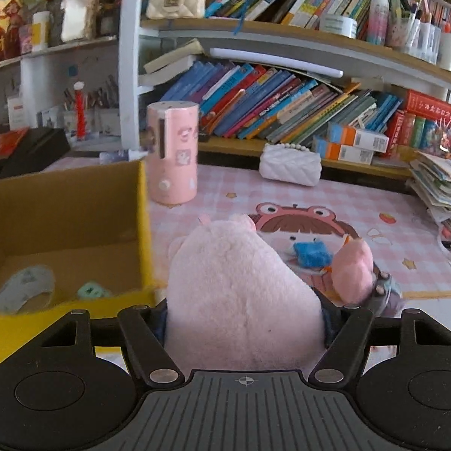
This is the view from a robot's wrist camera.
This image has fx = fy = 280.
**Question:** If we keep only the pixel columns to the right of the white quilted pouch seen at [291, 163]'s center, is the pink cartoon cylinder seen at [171, 129]'s center kept? Return JSON.
**Answer:** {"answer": "no"}

**Question:** If the wrist rolled 180 degrees so the camera is upside down, would the white quilted pouch show up to the right or left of the pink cartoon cylinder seen at [171, 129]? Return JSON.
**Answer:** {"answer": "left"}

